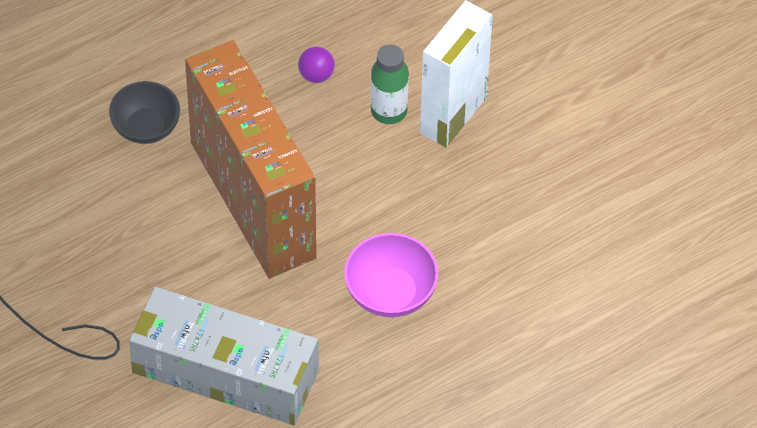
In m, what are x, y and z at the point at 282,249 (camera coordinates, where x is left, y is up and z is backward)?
(0.105, -0.039, -3.499)

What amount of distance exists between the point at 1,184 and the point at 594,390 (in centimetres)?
70.8

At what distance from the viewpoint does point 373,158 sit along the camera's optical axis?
3625 mm

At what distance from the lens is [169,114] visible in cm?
364.3

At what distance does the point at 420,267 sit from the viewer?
3.530 meters

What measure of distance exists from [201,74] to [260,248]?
20.3cm

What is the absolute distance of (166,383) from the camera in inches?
136.29

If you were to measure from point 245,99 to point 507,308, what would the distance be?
1.211 feet

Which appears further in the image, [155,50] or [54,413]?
[155,50]

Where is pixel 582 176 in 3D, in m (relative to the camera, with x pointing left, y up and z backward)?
(-0.230, 0.043, -3.615)

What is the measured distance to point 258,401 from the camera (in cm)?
342.0

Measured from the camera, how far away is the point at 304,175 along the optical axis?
341.3 centimetres

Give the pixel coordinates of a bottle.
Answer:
(389, 86)

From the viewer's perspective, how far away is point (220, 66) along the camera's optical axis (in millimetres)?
3489

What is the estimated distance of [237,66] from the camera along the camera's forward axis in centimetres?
348.9

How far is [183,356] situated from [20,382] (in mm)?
192

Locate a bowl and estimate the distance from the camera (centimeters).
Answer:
(391, 275), 353.6 centimeters
